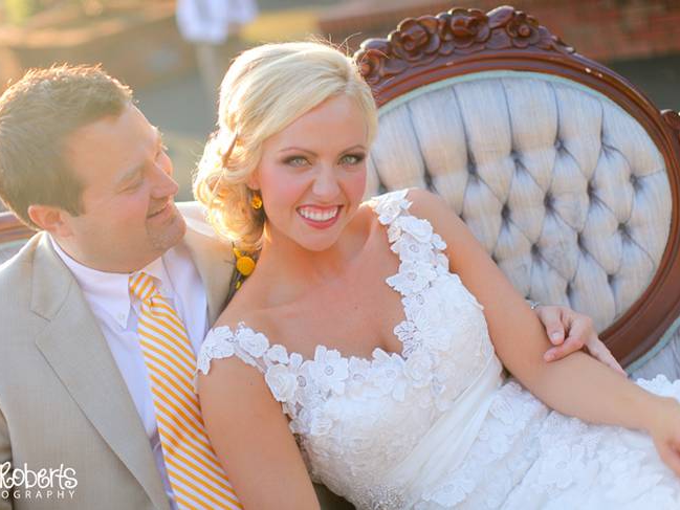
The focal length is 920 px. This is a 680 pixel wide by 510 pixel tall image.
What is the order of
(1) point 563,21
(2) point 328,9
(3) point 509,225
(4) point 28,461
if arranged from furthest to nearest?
(2) point 328,9 > (1) point 563,21 > (3) point 509,225 > (4) point 28,461

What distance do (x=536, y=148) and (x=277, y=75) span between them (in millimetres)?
949

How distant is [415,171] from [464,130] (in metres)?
0.19

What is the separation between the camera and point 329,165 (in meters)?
2.17

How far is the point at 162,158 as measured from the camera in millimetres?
2349

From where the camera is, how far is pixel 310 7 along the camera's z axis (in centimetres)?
1050

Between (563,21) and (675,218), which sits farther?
(563,21)

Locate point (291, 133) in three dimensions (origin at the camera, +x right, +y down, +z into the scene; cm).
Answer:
(-11, -28, 214)

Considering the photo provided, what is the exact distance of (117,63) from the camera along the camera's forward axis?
862cm

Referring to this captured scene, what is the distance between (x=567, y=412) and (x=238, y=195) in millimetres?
1010

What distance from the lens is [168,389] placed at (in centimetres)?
219

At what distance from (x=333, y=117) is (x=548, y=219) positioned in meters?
0.91

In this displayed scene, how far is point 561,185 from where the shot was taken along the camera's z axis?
2.75 meters

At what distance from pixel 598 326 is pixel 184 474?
1.38 metres

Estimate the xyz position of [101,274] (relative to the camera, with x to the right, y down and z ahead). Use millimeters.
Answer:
(-597, 50, 2284)

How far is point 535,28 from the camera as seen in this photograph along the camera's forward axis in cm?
278

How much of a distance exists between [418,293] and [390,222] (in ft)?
0.76

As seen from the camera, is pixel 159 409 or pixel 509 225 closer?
pixel 159 409

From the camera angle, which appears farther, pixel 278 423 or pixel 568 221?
pixel 568 221

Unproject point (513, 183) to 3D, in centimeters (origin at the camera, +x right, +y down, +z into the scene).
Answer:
(52, -21, 274)

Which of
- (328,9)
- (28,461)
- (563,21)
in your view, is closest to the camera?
(28,461)

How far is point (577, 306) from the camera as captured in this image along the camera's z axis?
2.82m

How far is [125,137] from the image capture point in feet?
7.29
